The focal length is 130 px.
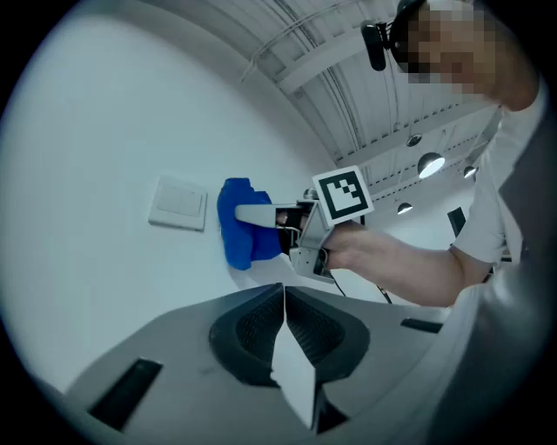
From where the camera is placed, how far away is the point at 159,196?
156 millimetres

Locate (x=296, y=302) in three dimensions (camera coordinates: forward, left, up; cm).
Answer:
(9.2, -1.3, -6.3)

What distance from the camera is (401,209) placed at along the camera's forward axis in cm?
312.6

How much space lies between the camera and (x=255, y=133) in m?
0.47

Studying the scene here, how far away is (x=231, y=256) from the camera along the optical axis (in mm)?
185

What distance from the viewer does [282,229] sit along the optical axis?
0.20 meters

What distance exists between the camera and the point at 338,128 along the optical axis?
63.00 inches

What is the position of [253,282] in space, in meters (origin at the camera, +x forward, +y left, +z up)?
(0.249, 0.052, -0.121)

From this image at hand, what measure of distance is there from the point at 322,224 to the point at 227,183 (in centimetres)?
16.2

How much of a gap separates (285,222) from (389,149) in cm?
277.5

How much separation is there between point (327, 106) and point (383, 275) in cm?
195.1

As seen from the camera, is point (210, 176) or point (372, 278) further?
point (210, 176)

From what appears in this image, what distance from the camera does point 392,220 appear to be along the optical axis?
3.58 meters

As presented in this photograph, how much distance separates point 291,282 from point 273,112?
3.422 feet

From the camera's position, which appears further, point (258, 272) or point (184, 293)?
point (258, 272)

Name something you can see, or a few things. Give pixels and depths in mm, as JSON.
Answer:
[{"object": "cloth", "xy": [239, 229], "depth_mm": 195}]

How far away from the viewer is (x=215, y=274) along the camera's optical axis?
198 millimetres

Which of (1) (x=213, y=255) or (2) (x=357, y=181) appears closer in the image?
(2) (x=357, y=181)
